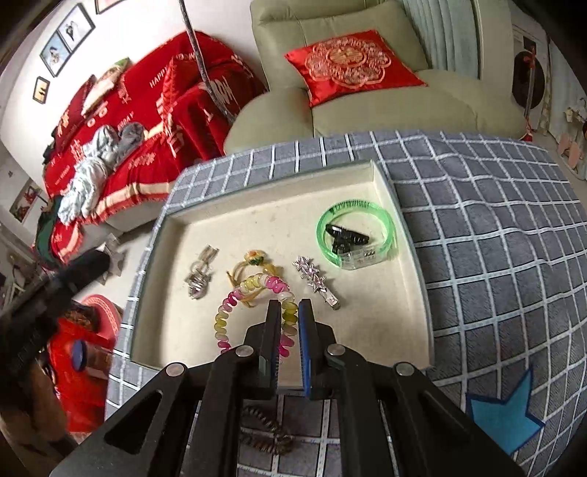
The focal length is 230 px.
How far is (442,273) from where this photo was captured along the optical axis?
0.170 metres

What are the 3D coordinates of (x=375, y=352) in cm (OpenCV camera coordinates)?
(7.1, 8.1, 15.8)

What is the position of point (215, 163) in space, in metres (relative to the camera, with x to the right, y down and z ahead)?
(-0.132, -0.161, 0.379)

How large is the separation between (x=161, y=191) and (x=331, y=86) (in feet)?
2.663

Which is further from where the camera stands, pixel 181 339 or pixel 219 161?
pixel 219 161

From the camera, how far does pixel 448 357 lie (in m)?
0.134

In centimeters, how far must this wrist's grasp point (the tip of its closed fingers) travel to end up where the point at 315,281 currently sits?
7.6

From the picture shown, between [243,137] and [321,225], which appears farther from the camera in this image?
[243,137]

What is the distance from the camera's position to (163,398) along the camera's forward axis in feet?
0.158

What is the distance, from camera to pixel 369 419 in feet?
0.141

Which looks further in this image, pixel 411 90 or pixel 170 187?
pixel 170 187

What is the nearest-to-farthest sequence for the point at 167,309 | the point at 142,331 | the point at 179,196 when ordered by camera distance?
the point at 142,331 → the point at 167,309 → the point at 179,196

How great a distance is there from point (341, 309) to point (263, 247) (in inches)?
4.21

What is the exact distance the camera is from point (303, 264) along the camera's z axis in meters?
0.214

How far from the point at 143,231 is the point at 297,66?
1.379 meters

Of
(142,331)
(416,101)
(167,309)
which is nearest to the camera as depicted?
(142,331)

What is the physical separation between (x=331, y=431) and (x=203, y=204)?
0.288 m

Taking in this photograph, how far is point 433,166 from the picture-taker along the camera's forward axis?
0.754 feet

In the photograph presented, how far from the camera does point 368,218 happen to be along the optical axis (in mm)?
222

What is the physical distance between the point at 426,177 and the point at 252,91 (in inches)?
47.45

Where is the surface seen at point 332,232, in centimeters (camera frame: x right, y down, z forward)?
(4.2, -1.7, 20.8)

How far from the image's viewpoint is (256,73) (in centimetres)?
109.8

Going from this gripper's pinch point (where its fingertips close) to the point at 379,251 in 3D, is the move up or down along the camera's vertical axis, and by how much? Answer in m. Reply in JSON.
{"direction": "up", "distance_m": 0.036}

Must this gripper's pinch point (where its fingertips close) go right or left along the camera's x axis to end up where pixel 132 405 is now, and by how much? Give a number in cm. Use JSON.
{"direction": "left", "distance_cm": 4.6}

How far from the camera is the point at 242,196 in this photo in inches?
10.58

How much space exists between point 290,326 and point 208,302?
0.135m

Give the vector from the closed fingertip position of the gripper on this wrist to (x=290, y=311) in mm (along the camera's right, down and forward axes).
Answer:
(1, -2, -3)
